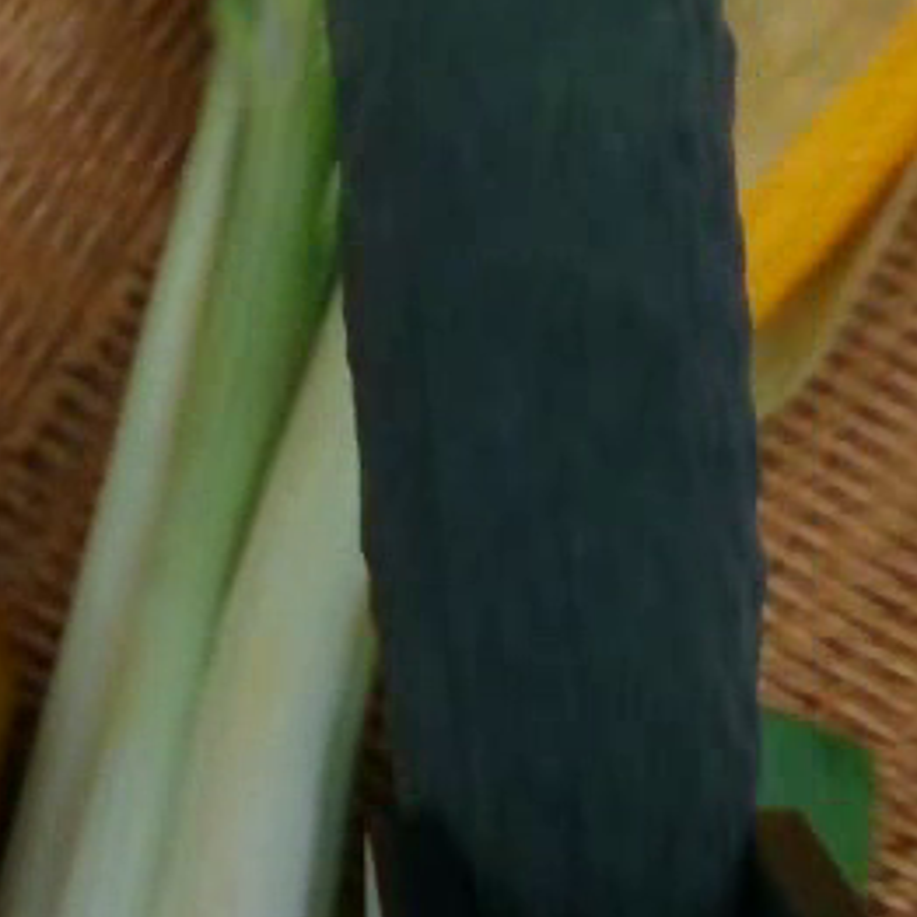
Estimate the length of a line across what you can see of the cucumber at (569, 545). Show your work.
True size ~ 3.3 cm
Edges: (368, 557), (756, 534)
Size in the image = sqrt((756 - 368)**2 + (557 - 534)**2) = 389 px
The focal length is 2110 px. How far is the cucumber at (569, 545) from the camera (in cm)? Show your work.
Depth = focal length * true size / size in the image = 2110 * 3.3 / 389 = 17.9 cm
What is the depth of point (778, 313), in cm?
32.7
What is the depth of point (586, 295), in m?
0.169
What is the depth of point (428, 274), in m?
0.173
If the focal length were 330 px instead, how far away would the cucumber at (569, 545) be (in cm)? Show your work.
Depth = focal length * true size / size in the image = 330 * 3.3 / 389 = 2.8 cm
